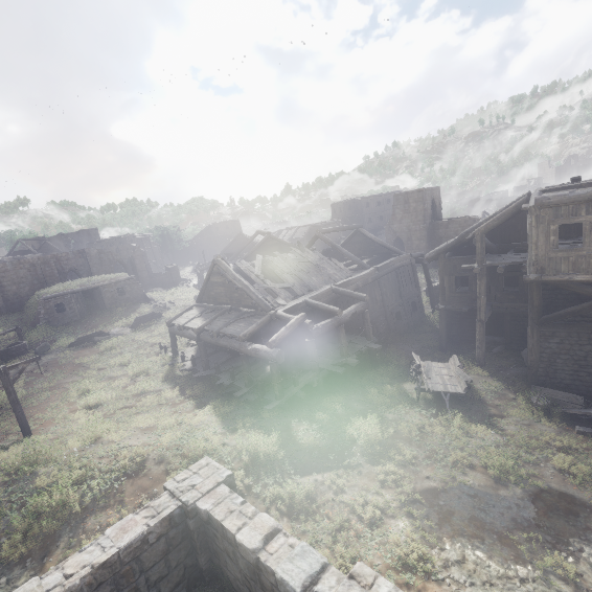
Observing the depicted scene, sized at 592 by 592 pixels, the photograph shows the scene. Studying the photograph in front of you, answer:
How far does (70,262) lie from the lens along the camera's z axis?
123ft

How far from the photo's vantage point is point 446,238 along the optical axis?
44.5 meters

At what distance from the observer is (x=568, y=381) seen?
1550 cm

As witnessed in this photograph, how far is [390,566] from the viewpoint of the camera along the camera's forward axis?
8159 millimetres

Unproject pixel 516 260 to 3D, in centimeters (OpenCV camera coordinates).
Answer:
(1020, -161, 1572)

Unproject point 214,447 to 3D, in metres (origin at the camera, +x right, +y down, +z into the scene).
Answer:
(-3.06, 5.71, 12.51)

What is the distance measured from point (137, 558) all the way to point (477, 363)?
17062mm

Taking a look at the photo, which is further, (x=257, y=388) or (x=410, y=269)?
(x=410, y=269)

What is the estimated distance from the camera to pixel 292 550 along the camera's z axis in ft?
20.1

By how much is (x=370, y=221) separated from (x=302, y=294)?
44.8m

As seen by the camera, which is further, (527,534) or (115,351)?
(115,351)

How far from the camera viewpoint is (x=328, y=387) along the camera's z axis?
17488 millimetres

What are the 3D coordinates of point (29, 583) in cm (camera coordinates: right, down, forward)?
(-505, 545, 620)

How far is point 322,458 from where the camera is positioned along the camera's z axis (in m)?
12.0

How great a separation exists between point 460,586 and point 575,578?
2.54 m

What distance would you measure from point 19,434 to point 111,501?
7746mm

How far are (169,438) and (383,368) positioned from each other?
11237 millimetres

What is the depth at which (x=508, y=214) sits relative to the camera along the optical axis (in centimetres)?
1543

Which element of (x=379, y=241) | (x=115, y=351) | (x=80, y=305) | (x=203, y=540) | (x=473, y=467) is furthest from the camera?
(x=80, y=305)

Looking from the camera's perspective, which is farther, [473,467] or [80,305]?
[80,305]

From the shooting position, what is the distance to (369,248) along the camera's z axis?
1138 inches

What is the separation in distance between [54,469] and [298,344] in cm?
1168

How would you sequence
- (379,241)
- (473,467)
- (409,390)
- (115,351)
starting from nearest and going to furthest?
(473,467), (409,390), (115,351), (379,241)
